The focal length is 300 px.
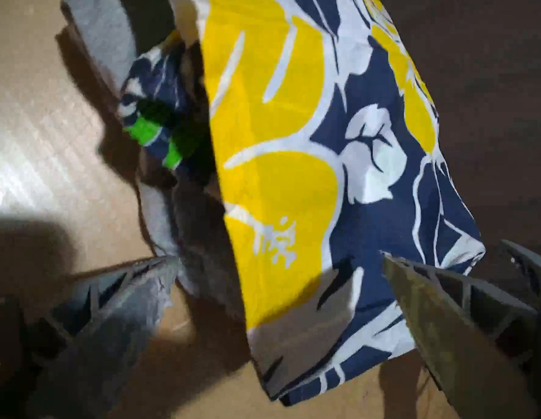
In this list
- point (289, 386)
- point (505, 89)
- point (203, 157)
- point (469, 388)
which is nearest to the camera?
point (469, 388)

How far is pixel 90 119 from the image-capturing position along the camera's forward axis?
0.120m

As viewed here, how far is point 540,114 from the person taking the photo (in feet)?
2.073

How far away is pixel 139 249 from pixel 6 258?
0.168ft

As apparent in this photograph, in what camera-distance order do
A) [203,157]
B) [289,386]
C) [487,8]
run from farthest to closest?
1. [487,8]
2. [289,386]
3. [203,157]

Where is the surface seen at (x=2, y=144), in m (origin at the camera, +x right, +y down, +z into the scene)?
(-0.100, -0.022, 0.097)

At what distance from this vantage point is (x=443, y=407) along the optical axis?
0.406 m

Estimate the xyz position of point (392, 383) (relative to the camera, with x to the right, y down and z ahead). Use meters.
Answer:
(0.122, 0.179, 0.288)

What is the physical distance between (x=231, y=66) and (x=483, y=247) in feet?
0.741

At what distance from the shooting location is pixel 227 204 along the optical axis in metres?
0.088

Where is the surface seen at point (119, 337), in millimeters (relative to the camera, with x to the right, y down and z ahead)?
(-40, 35, 78)

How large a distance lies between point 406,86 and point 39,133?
20.2 cm

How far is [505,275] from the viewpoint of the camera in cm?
98.7

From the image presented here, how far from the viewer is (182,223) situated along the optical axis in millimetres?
124

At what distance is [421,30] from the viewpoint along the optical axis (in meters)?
0.685

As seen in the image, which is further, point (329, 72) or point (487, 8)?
point (487, 8)

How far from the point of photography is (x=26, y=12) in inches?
3.89

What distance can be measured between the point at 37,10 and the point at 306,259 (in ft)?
0.507

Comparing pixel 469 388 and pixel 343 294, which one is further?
pixel 343 294

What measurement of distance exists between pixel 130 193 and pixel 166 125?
0.054 meters

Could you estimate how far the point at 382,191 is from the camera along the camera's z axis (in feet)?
0.497

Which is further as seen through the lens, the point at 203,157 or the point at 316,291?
the point at 316,291

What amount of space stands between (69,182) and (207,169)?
0.062 metres
